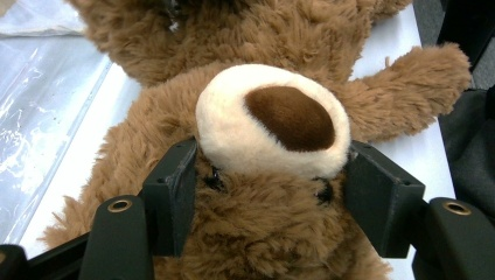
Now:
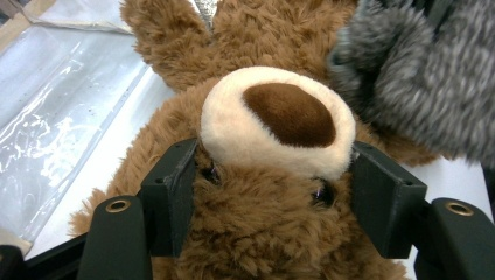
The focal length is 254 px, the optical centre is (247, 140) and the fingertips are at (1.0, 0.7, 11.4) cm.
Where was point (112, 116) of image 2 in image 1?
[78, 121]
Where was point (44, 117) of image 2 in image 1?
[8, 129]
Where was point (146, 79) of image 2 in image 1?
[109, 79]
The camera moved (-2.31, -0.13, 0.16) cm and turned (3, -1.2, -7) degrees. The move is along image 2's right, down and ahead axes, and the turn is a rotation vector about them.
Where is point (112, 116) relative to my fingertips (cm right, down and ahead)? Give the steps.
In image 1: (78, 121)
Lens distortion: small
Corrected for the turn = (78, 121) rotated by (-3, 1.2, 7) degrees = (89, 115)
Shift in x = 89 - 112 = -23 px
Pixels from centre = 89 - 247 = -158 px
Depth = (focal length * move right - pixels from centre * move ahead) / shift = (254 * (-2.31) - (-158) * 0.16) / (-23) = (-586.74 - (-25.28)) / (-23) = -561.46 / (-23) = 24.4 cm
Right of the camera = (x - centre x) * depth / focal length = (112 - 247) * 24.4 / 254 = -13.0 cm
Down from the camera = (y - centre y) * depth / focal length = (116 - 140) * 24.4 / 254 = -2.3 cm
Offset = (right, down, depth) - fingertips = (-13.0, -2.3, 24.4) - (1.0, 0.7, 11.4) = (-14.0, -3.0, 13.0) cm
Between the fingers? no
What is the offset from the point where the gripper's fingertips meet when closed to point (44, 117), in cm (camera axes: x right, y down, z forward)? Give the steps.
In image 1: (8, 129)
Lens distortion: small
Corrected for the turn = (8, 129) rotated by (-3, 1.2, 7) degrees = (21, 114)
Shift in x = 21 - 44 = -23 px
Pixels from centre = 21 - 247 = -226 px
Depth = (focal length * move right - pixels from centre * move ahead) / shift = (254 * (-2.31) - (-226) * 0.16) / (-23) = (-586.74 - (-36.16)) / (-23) = -550.58 / (-23) = 23.9 cm
Right of the camera ~ -19.3 cm
Down from the camera ~ -2.2 cm
Offset = (right, down, depth) - fingertips = (-19.3, -2.2, 23.9) - (1.0, 0.7, 11.4) = (-20.3, -2.9, 12.5) cm
Between the fingers? no
